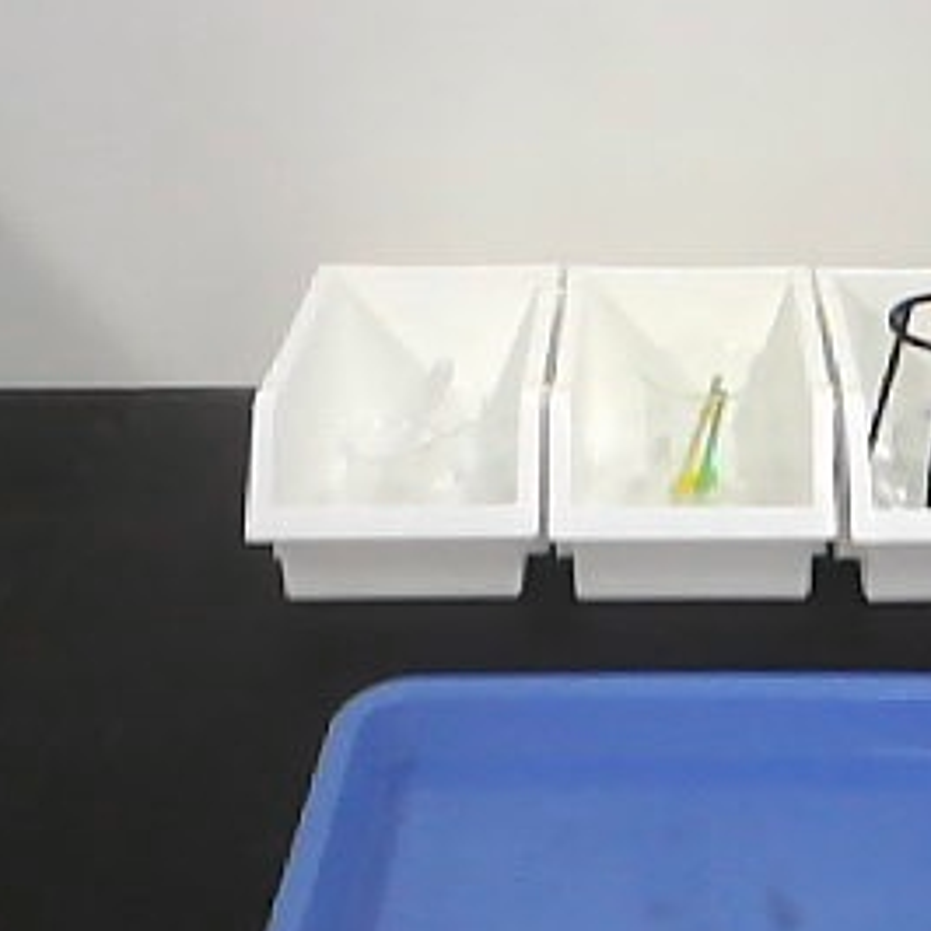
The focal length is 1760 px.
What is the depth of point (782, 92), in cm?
113.7
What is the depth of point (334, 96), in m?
1.127
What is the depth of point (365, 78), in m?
1.127
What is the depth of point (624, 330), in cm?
113.0
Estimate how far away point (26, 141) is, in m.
1.157
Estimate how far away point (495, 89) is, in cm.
113.2
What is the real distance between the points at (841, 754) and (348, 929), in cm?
24.7
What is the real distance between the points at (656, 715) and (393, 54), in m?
0.488
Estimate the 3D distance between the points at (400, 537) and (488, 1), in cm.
36.3
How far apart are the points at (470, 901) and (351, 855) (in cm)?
5.6
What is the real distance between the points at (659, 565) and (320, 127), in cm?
38.8
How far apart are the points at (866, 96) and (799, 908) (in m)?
0.567
